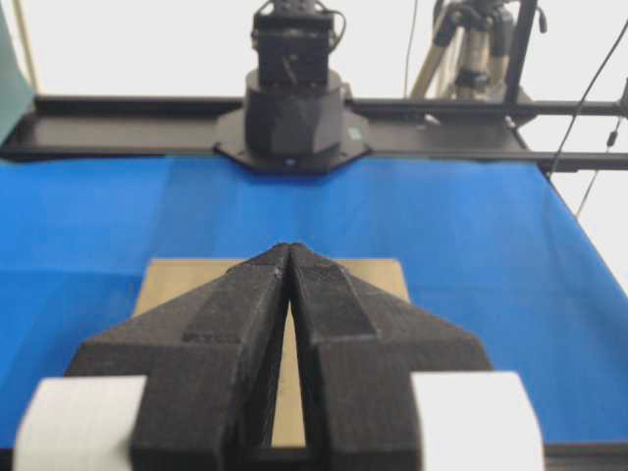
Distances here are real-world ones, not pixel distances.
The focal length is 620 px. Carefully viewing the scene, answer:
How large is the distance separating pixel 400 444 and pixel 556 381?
1.502 ft

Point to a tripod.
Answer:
(471, 40)

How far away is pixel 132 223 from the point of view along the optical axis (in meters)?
0.70

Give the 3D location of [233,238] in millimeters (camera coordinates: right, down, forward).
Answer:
(-75, 8, 675)

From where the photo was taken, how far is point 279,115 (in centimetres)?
79.7

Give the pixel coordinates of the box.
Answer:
(172, 280)

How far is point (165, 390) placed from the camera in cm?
9.1

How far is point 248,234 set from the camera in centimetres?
68.4

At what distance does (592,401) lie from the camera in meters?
0.47

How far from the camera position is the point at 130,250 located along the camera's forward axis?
2.139ft

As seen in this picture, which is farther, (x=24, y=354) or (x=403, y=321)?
(x=24, y=354)

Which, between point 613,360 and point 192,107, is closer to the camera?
point 613,360

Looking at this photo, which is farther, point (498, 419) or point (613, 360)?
point (613, 360)

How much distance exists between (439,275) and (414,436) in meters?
0.55

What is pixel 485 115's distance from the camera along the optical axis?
3.397 feet

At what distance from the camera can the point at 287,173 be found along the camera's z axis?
805 millimetres

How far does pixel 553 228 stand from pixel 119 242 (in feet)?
1.58

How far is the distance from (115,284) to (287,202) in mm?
237

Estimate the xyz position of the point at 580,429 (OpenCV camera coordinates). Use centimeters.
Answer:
(20.0, 14.3, 44.8)
